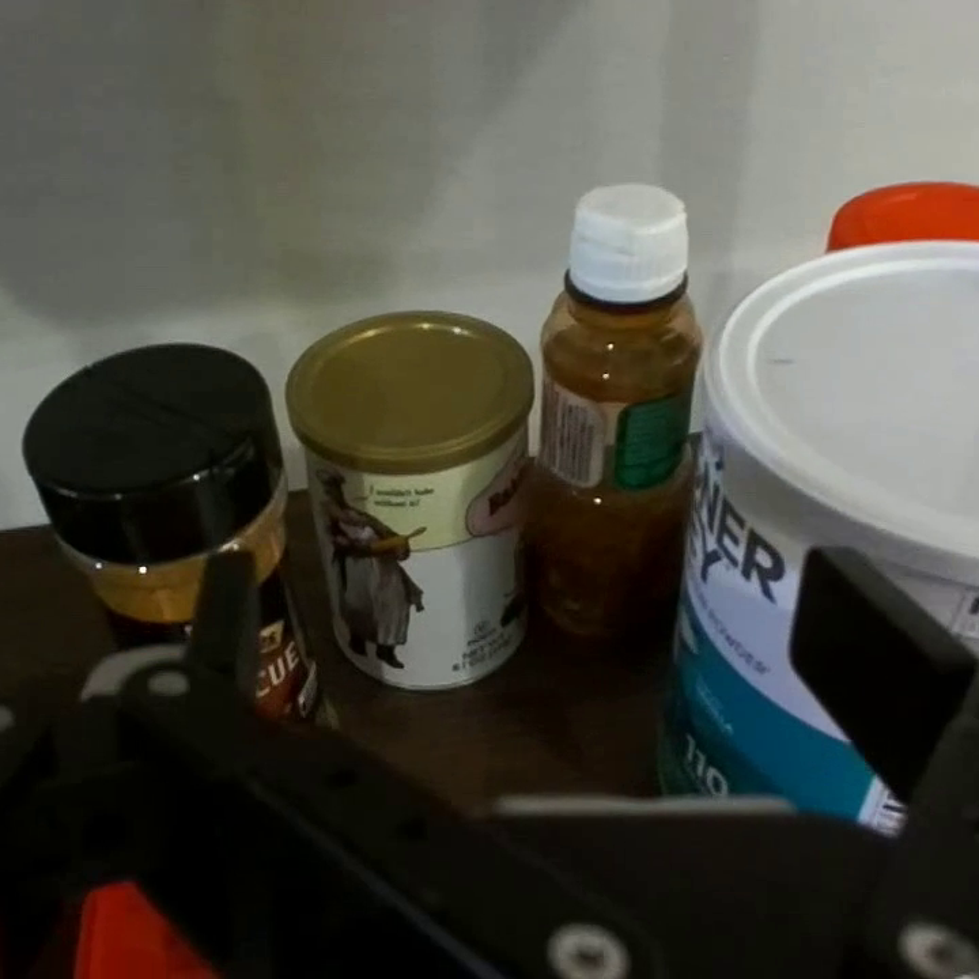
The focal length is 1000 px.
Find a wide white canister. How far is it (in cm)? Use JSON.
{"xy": [968, 449], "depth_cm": 18.0}
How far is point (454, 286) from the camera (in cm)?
47.8
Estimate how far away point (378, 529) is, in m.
0.28
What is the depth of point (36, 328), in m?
0.48
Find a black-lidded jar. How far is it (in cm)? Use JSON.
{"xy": [159, 456], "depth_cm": 20.9}
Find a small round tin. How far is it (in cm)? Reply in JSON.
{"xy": [415, 505], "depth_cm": 26.9}
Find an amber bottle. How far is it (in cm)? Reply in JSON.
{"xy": [615, 435], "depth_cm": 27.8}
